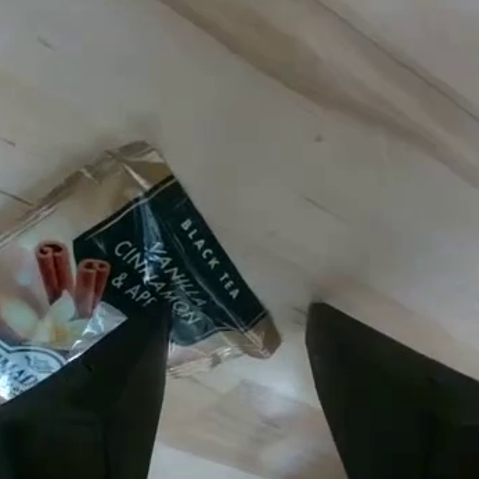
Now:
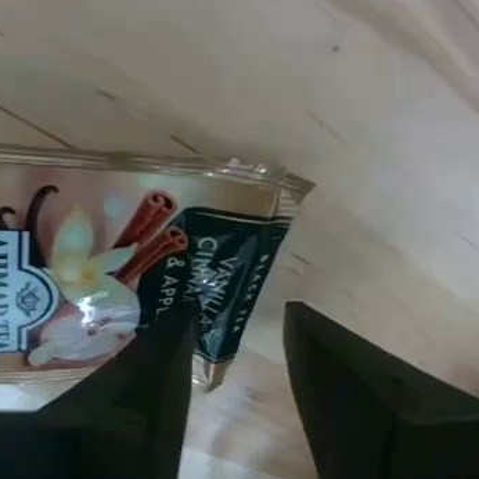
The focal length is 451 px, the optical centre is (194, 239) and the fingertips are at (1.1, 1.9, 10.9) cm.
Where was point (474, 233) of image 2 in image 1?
out of view
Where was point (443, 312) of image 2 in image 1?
[457, 359]
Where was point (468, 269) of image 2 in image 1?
out of view
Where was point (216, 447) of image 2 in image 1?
[238, 462]
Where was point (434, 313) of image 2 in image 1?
[447, 360]
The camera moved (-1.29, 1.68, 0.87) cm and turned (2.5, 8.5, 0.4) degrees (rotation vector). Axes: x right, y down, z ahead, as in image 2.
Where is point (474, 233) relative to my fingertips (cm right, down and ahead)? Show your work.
In image 1: out of view, so can't triangulate
Depth ≈ 9.9 cm
Right of the camera = (x − centre x) × depth ÷ focal length = (474 − 194) × 9.9 ÷ 451 = 6.1 cm
Down from the camera = (y − centre y) × depth ÷ focal length = (233 − 239) × 9.9 ÷ 451 = -0.1 cm
Offset = (right, down, depth) − fingertips = (6.1, -0.1, 9.9) − (1.1, 1.9, 10.9) = (5.0, -2.0, -1.0) cm
Between the fingers? no
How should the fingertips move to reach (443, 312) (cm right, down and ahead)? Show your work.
In image 1: (457, 359)
Lens distortion: small
Without the rotation = (457, 359) rotated by (-2.5, -8.5, -0.4) degrees = (377, 370)
Disparity in x = 377 − 443 = -66 px
Pixels from centre = 377 − 194 = 183 px
Depth = (focal length × move right − pixels from centre × move ahead) ÷ disparity = (451 × (-1.29) − 183 × 0.87) ÷ (-66) = (-581.79 − 159.21) ÷ (-66) = -741 ÷ (-66) = 11.2 cm
Right of the camera = (x − centre x) × depth ÷ focal length = (443 − 194) × 11.2 ÷ 451 = 6.2 cm
Down from the camera = (y − centre y) × depth ÷ focal length = (312 − 239) × 11.2 ÷ 451 = 1.8 cm
Offset = (right, down, depth) − fingertips = (6.2, 1.8, 11.2) − (1.1, 1.9, 10.9) = (5.1, -0.1, 0.3) cm
Between the fingers? no
